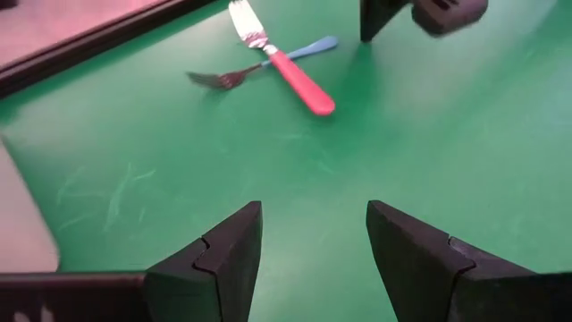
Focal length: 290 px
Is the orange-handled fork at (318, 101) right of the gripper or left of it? Right
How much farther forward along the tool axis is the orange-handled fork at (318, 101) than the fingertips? Around 167 mm
